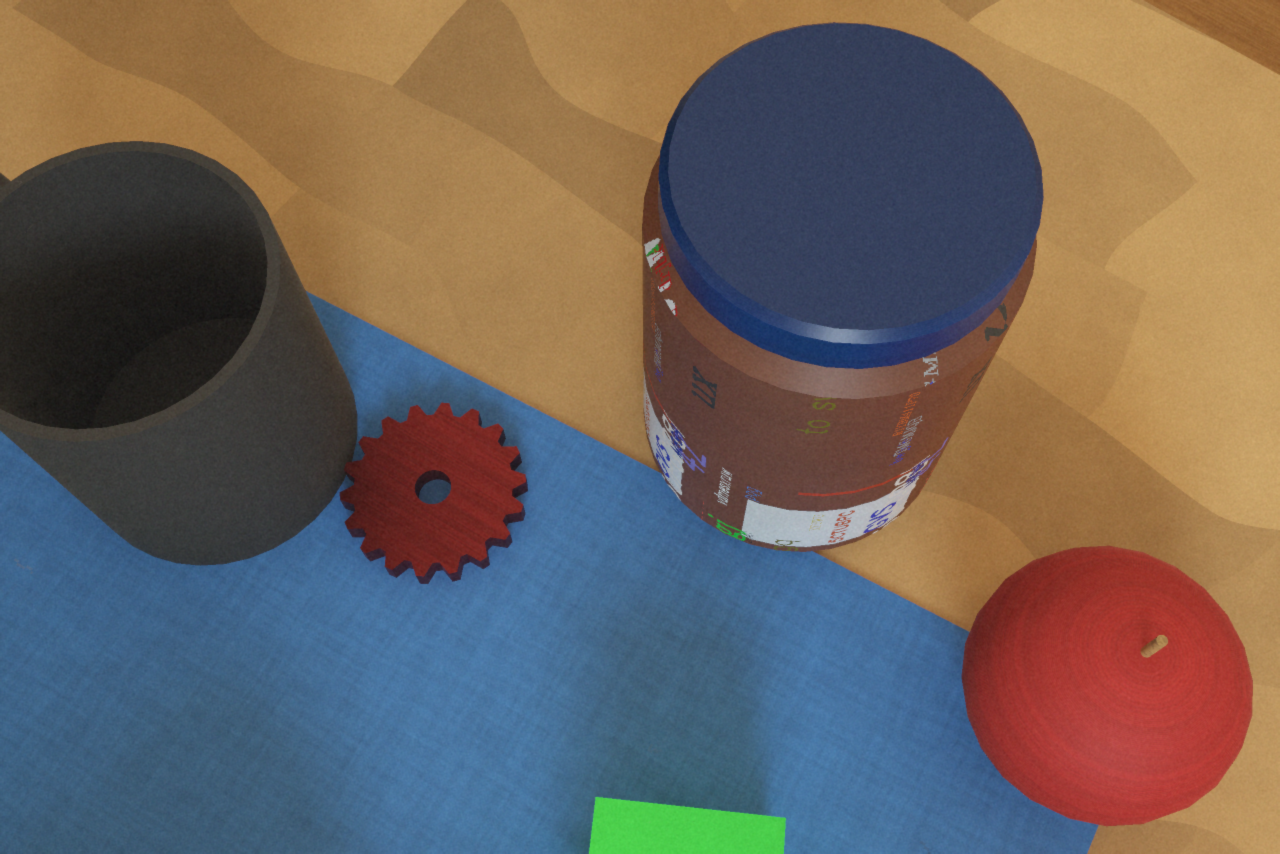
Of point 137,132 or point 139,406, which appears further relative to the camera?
point 137,132

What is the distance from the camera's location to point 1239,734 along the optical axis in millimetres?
300

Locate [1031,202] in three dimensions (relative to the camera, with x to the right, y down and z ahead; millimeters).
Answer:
(80, -46, 267)

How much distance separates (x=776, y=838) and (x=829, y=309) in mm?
123

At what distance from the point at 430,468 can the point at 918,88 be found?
0.173m

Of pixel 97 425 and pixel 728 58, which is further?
pixel 97 425

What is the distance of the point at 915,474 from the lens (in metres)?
0.334

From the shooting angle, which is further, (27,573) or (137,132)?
(137,132)

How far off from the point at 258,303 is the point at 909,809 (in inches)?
9.13

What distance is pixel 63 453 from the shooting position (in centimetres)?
29.5

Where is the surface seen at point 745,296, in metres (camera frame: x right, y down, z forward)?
(0.021, -0.026, 0.259)

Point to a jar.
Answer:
(828,277)

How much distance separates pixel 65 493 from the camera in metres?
0.378

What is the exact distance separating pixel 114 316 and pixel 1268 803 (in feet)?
1.121

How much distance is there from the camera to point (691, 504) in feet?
1.195

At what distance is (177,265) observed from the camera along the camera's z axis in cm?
36.7

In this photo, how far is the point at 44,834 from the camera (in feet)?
1.115

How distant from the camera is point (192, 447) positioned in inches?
11.97
